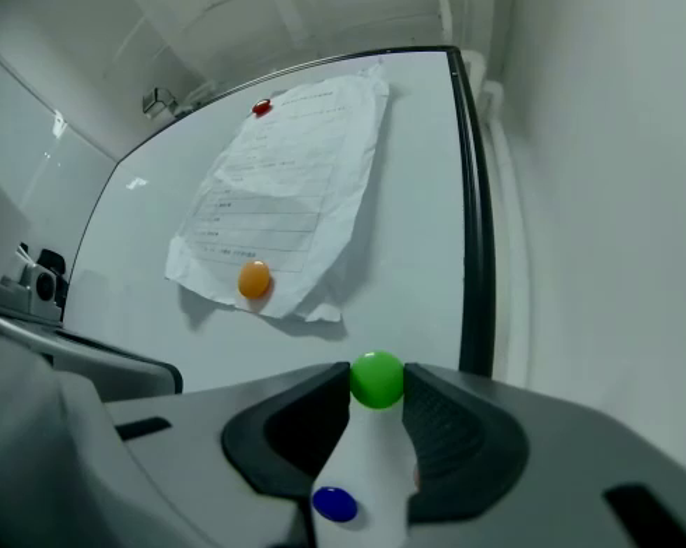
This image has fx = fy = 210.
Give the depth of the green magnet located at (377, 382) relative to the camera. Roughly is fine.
About 11 cm.
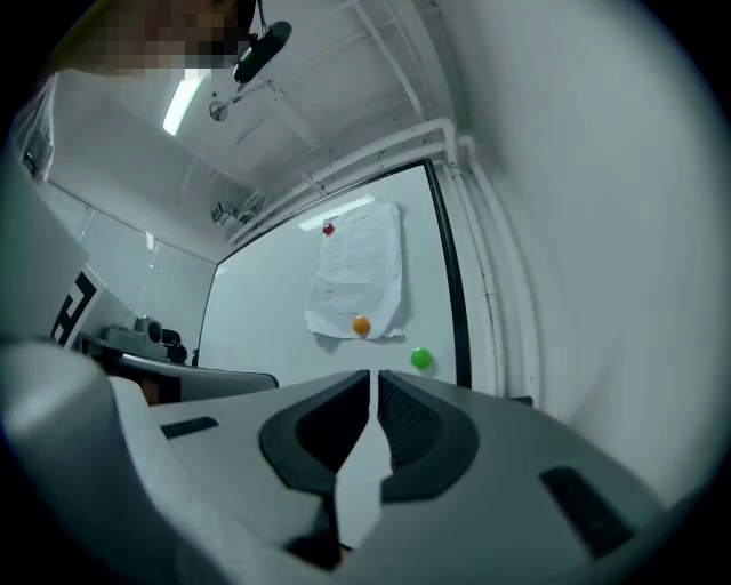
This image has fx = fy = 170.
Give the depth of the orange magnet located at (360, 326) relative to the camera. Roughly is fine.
About 29 cm.
